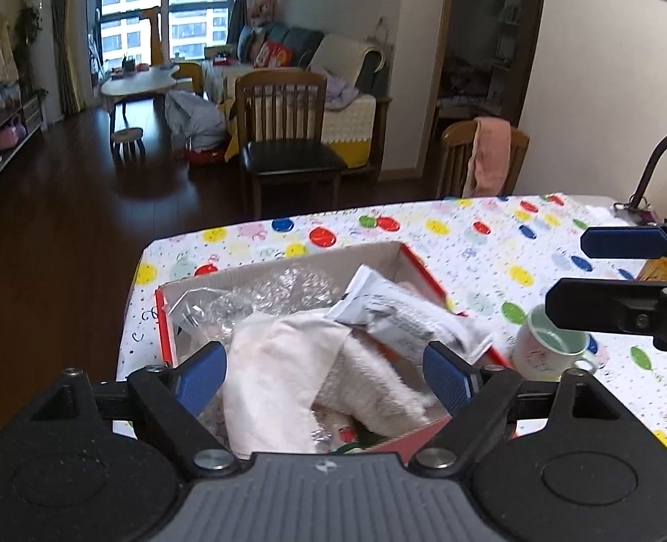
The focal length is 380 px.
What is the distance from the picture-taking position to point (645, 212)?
70.0cm

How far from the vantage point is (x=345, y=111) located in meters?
1.84

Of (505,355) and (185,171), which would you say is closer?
(505,355)

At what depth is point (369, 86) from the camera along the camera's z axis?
1955 mm

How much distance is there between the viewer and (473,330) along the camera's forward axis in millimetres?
295

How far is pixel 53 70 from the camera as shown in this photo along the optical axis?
285.8 centimetres

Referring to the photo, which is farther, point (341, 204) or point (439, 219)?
point (341, 204)

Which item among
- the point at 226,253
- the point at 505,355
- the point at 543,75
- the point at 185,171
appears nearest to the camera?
the point at 505,355

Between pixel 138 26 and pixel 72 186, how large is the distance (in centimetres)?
275.4

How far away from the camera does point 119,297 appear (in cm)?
140.0

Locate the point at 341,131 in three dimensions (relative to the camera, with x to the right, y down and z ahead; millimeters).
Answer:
(43, -730, 1907)

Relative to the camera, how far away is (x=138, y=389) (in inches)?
3.01

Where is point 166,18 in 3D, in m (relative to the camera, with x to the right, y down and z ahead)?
(-1.977, -2.984, 3.450)

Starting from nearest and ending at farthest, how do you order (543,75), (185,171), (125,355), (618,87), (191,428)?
(191,428), (125,355), (618,87), (543,75), (185,171)

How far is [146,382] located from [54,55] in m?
4.69

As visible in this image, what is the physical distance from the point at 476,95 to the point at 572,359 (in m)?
3.50

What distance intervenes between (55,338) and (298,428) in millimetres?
1410

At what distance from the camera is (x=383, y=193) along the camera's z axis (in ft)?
7.25

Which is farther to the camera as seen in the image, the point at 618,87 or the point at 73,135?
the point at 73,135

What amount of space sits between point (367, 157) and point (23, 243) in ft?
6.71

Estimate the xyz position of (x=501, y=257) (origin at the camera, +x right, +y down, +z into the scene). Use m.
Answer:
(0.286, -0.021, 0.602)

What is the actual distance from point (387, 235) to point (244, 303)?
339 mm

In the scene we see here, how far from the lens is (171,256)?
0.53m
